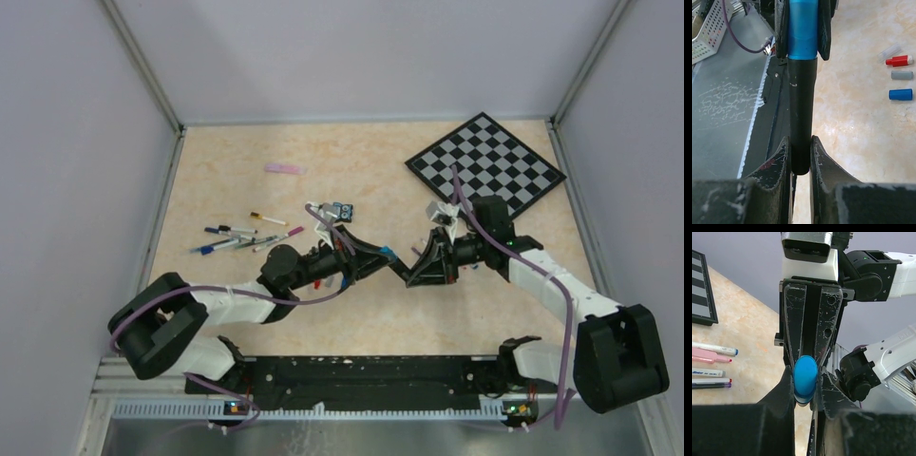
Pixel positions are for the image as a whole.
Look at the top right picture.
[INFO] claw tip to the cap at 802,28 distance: 80 millimetres
